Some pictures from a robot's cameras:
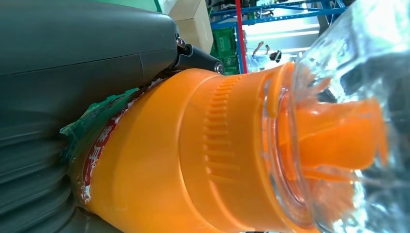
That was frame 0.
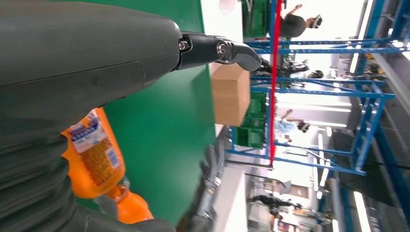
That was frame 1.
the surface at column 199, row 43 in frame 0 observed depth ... 79.6 centimetres
